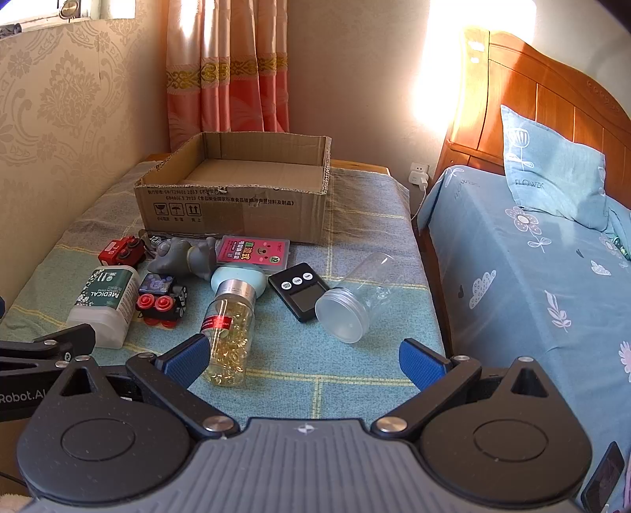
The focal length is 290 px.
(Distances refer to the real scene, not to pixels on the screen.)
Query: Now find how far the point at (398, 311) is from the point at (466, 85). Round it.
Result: 1.02 meters.
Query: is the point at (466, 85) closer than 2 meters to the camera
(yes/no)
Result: Yes.
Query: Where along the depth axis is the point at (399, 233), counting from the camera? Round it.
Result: 0.42 meters.
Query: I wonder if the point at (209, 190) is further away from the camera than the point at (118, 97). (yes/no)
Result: No.
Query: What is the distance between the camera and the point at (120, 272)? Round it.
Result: 0.27 meters.
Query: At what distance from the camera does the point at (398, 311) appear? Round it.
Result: 0.31 meters.
